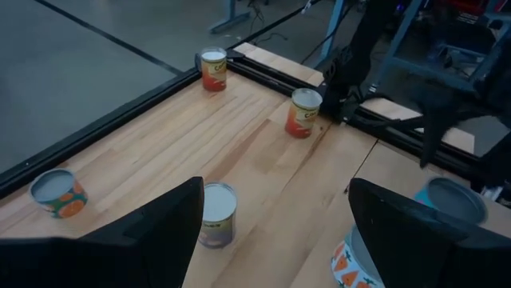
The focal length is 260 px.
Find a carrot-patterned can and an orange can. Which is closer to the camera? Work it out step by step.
Carrot-patterned can: pixel (56, 190), depth ≈ 41.5 cm
Orange can: pixel (304, 109), depth ≈ 57.1 cm
Depths: 41.5 < 57.1
Closer: carrot-patterned can
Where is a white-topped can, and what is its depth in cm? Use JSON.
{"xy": [220, 201], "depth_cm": 38.5}
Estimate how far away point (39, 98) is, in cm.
204.2
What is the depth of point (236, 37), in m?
3.034
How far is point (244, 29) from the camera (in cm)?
319.5
